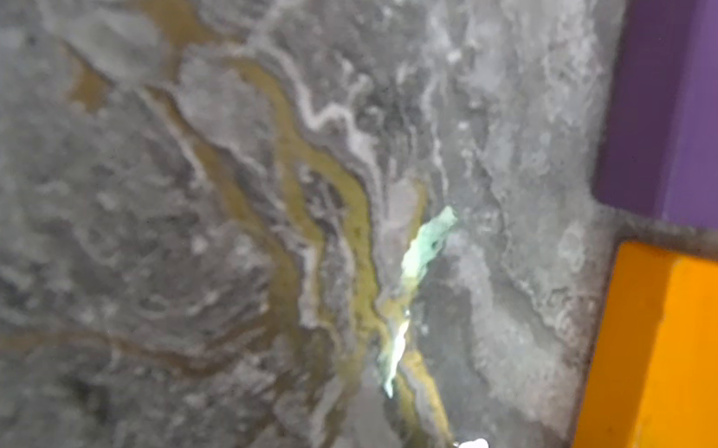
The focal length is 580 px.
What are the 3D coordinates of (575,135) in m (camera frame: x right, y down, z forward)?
(0.032, -0.013, 0.082)

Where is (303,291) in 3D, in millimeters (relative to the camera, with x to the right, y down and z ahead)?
(-6, 8, 76)

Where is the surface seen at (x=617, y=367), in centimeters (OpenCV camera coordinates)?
(3.9, 2.1, 8.3)

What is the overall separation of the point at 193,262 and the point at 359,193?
20mm

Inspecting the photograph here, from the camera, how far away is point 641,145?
75 mm

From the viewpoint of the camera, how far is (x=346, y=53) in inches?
2.84

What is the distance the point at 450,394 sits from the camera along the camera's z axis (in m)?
0.085

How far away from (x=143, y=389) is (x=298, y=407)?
0.057 feet

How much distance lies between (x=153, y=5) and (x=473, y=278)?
0.048 m

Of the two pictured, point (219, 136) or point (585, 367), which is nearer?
point (219, 136)

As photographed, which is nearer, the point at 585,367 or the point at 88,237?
the point at 88,237

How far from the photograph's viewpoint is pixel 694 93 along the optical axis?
6.8cm

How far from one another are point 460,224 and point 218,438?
0.039 meters

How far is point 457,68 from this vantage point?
2.98 inches

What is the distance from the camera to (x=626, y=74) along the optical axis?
0.258 ft

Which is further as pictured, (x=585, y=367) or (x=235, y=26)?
(x=585, y=367)

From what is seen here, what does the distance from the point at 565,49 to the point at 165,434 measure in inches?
2.70

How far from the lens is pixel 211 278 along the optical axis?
0.073m

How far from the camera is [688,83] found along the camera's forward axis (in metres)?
0.068

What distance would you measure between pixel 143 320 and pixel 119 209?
1.2 centimetres

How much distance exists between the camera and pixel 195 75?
0.227ft
